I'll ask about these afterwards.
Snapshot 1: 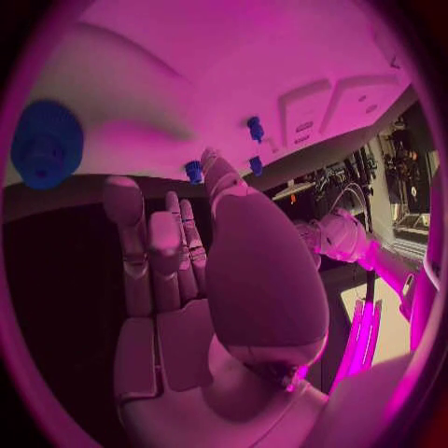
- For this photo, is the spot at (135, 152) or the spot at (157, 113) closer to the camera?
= spot at (157, 113)
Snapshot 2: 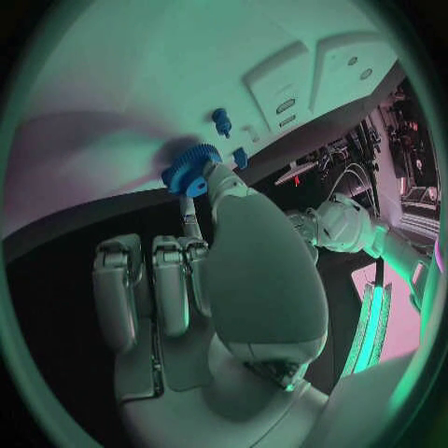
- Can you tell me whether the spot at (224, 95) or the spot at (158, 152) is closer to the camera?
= spot at (224, 95)
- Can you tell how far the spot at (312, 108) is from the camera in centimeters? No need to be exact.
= 12
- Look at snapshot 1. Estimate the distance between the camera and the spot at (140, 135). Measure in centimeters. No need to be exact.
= 8
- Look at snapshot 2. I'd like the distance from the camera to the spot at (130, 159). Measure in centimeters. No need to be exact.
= 9
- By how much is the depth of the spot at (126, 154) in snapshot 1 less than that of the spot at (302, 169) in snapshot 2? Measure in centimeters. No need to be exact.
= 115
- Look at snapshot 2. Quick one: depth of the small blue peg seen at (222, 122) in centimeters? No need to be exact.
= 9
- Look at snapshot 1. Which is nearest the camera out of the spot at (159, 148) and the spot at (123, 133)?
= spot at (123, 133)
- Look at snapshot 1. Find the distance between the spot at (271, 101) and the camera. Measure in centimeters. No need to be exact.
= 9
